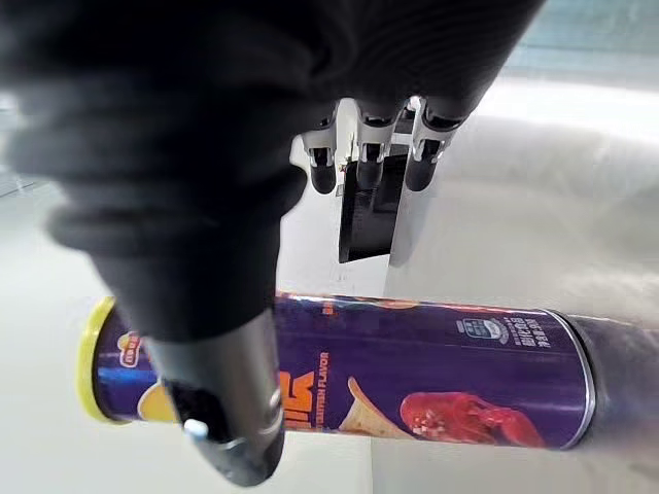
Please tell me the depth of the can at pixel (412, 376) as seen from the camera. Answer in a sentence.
The distance from the camera to the can at pixel (412, 376) comes out to 11.0 centimeters.
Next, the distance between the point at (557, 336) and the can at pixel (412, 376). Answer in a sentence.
The vector from the point at (557, 336) to the can at pixel (412, 376) has a length of 5.9 centimeters.
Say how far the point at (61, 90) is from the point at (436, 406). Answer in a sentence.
A string stretched from the point at (61, 90) to the point at (436, 406) would measure 12.4 centimeters.
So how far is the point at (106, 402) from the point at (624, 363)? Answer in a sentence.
distance from the point at (106, 402) to the point at (624, 363) is roughly 18.5 centimeters
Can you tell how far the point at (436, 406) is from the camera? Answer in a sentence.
The point at (436, 406) has a depth from the camera of 10.9 centimeters.
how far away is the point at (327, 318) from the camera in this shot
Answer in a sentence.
The point at (327, 318) has a depth from the camera of 11.9 centimeters.
